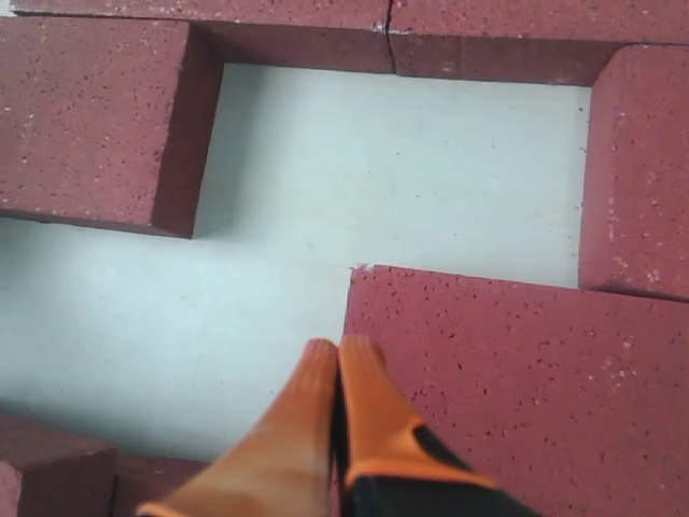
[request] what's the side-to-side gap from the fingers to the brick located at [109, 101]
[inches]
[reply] Left by 5 inches.
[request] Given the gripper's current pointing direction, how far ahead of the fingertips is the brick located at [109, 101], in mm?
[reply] 211 millimetres.
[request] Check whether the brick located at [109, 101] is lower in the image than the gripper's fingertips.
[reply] No.
